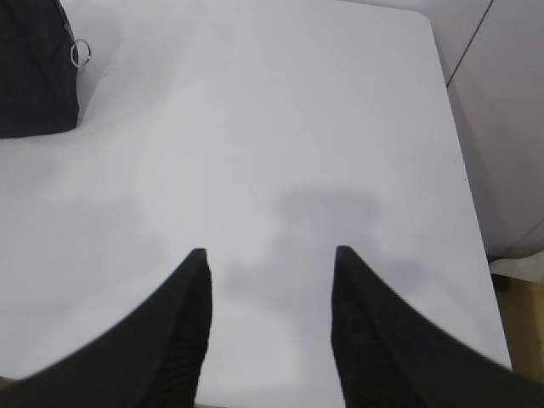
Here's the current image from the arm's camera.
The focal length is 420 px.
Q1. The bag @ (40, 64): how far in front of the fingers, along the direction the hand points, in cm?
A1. Approx. 30.9 cm.

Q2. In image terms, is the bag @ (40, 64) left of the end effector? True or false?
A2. True

